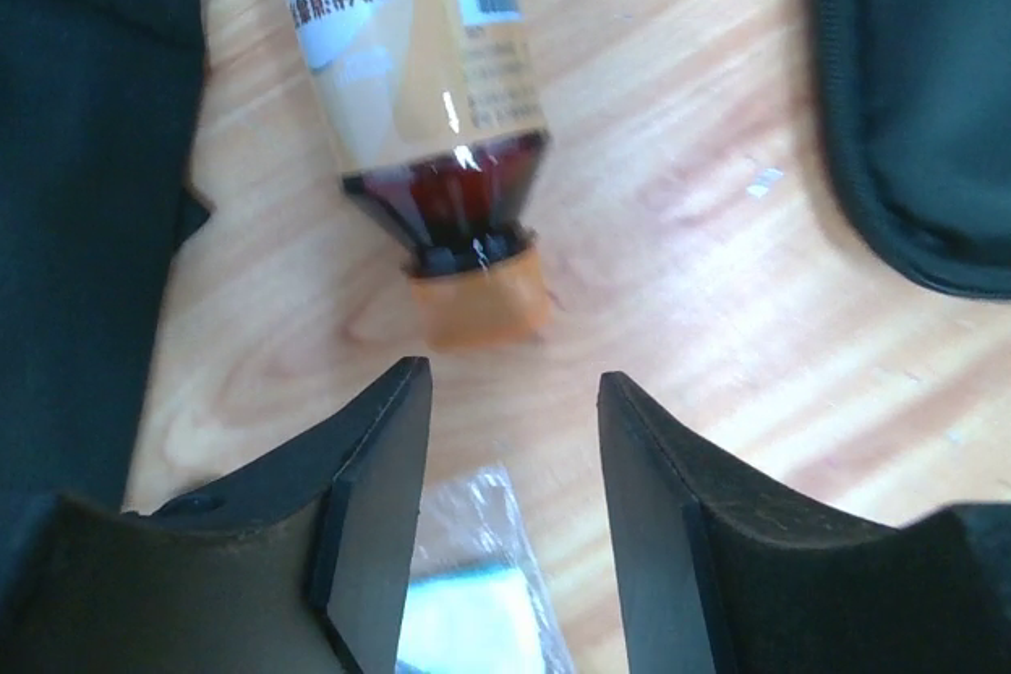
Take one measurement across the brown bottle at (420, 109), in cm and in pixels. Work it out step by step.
Real size ≈ 3.8 cm
Edge pixels: (334, 130), (533, 84)
Size in pixels = √((533 - 334)² + (130 - 84)²) = 204 px
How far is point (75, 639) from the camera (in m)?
0.04
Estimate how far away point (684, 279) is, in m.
0.18
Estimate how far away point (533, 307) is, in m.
0.14
